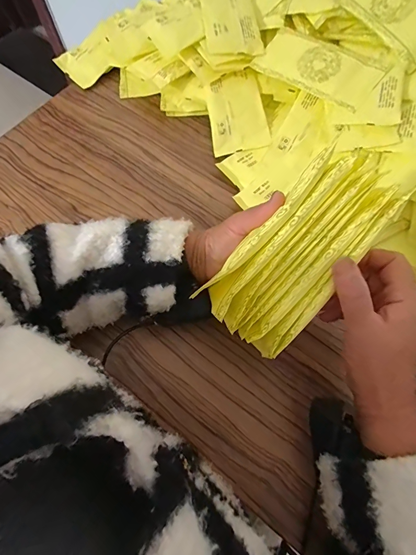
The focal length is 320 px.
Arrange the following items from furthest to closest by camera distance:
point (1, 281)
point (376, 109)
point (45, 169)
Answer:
point (45, 169), point (376, 109), point (1, 281)

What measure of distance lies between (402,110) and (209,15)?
1.055 feet

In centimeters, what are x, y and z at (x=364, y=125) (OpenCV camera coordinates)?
(20.7, -20.1, 42.6)

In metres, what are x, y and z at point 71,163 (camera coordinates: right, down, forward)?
(-0.204, -0.171, 0.481)

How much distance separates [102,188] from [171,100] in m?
0.192

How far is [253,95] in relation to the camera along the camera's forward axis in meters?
0.493

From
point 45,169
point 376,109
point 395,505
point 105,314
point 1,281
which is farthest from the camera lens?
point 45,169

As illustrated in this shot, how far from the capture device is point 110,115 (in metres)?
0.521

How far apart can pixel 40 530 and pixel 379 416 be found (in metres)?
0.230

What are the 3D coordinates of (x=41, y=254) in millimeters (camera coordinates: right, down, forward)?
(-164, -22, 316)

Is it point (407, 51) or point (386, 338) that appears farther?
point (407, 51)

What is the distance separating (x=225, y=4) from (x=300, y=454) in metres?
0.647

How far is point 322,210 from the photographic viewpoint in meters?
0.251

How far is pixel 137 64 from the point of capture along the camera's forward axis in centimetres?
52.8

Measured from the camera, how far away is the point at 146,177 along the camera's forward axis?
0.473 metres

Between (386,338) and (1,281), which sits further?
(1,281)

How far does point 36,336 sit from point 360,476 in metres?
0.250

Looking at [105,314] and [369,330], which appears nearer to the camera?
[369,330]

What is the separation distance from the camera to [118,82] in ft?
1.792

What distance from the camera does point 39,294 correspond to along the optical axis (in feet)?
1.022

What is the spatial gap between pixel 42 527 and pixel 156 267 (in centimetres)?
20.4

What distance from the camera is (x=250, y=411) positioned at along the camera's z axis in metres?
0.361

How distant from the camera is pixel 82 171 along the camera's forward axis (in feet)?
1.565
